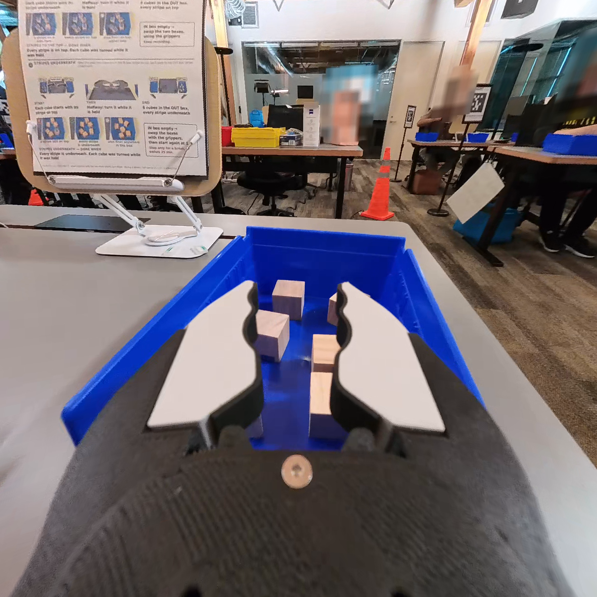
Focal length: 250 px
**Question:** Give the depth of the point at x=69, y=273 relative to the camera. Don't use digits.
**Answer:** four hundred thirty-eight millimetres

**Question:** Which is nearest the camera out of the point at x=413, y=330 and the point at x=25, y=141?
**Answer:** the point at x=413, y=330

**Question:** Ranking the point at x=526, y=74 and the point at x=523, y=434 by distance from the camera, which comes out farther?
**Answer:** the point at x=526, y=74

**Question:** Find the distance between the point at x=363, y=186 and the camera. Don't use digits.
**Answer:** four thousand three hundred fifty-nine millimetres

